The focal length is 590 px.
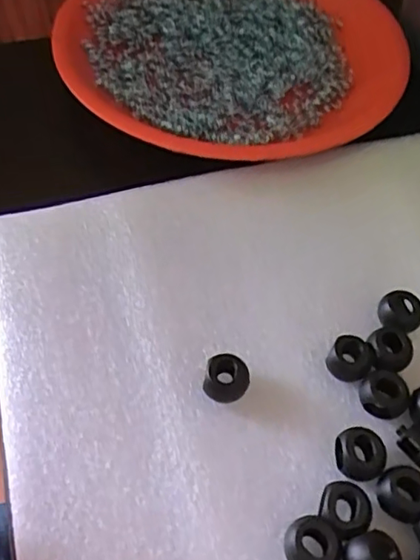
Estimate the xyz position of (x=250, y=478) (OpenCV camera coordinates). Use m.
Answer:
(0.014, 0.069, 0.209)

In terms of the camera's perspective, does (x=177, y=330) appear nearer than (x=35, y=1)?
Yes

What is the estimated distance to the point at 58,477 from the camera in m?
0.21

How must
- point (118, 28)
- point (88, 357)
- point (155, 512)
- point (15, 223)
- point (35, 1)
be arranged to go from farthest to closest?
1. point (35, 1)
2. point (118, 28)
3. point (15, 223)
4. point (88, 357)
5. point (155, 512)

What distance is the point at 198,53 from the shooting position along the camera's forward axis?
335 millimetres

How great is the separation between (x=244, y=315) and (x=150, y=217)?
67 mm

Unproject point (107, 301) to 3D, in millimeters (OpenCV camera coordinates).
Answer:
(-42, 9, 245)

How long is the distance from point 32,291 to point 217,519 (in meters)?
0.12

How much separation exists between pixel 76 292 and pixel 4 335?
0.03 metres

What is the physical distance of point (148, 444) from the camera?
0.21 metres

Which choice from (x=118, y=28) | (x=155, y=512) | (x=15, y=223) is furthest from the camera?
(x=118, y=28)

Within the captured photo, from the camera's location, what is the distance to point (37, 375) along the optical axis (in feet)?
0.75

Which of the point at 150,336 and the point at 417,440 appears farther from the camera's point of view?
the point at 150,336

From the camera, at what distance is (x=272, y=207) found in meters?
0.27

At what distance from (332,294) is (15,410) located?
13.3cm

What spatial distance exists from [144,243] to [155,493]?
107 mm

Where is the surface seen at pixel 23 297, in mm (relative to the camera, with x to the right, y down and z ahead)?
(-77, 7, 246)

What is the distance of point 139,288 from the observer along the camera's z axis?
0.25 m

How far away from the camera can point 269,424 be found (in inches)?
8.63

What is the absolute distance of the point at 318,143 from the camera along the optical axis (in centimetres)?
28.7

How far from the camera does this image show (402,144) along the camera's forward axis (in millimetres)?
301

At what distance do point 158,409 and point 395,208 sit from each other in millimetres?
143
